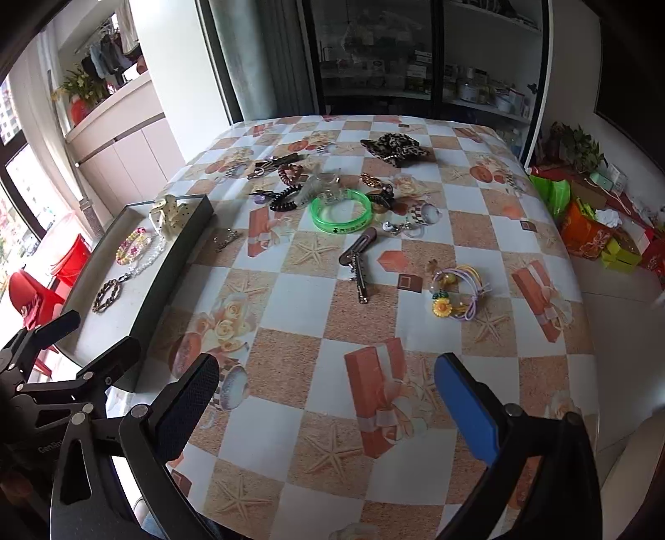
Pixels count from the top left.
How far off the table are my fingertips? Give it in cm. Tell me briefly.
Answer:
I'd estimate 8.4 cm.
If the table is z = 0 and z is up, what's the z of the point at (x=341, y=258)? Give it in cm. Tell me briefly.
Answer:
It's 0.0 cm up.
